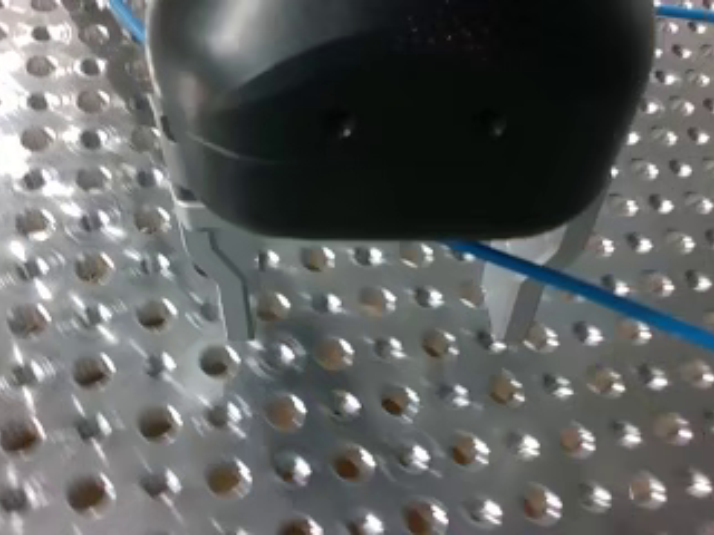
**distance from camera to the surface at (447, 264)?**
It's 19.0 centimetres away.

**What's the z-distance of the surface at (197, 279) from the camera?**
17.1 centimetres from the camera.

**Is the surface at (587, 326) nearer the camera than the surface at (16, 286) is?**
No.

